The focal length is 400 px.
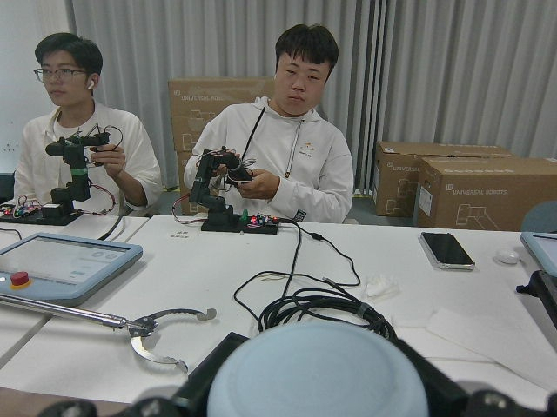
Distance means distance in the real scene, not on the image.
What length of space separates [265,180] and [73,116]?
74.0 centimetres

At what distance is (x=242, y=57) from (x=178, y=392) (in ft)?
10.117

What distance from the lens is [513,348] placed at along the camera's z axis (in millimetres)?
638

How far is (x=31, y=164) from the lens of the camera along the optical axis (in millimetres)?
1417

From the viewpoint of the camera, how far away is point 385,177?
9.173 ft

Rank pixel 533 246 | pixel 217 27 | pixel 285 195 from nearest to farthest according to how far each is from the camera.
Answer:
pixel 533 246
pixel 285 195
pixel 217 27

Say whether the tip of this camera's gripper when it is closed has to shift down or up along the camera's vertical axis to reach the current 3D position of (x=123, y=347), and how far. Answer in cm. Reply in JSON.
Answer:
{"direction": "down", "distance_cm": 16.4}

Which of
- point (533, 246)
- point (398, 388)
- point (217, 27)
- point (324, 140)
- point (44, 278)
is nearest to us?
point (398, 388)

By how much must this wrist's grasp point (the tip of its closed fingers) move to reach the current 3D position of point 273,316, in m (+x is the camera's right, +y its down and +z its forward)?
(-0.027, 0.129, 0.527)

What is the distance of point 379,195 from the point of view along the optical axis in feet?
9.353

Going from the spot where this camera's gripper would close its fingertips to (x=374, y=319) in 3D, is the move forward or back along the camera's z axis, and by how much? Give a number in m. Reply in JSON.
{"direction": "forward", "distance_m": 0.522}

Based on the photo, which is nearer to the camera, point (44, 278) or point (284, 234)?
point (44, 278)

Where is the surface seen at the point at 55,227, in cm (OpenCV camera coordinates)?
(-58.6, 5.4, 103.3)

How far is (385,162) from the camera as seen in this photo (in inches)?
108.56

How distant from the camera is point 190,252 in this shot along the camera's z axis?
3.026 ft

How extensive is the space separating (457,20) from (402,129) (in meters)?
0.808

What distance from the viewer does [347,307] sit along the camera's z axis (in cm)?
71.7

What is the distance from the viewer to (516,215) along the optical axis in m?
2.431

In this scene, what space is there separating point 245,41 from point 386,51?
3.317 feet

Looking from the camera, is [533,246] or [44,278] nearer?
[44,278]

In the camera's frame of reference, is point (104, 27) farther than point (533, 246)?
Yes

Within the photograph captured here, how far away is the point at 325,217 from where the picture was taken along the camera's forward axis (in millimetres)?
1331

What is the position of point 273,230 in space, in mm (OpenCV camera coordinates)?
(-24, 62, 1018)

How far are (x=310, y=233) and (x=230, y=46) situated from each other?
2338 millimetres

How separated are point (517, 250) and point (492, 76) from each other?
239.0 cm

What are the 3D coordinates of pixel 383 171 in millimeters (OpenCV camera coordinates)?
(692, -239, 2783)

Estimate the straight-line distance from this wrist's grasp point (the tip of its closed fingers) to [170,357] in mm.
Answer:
505
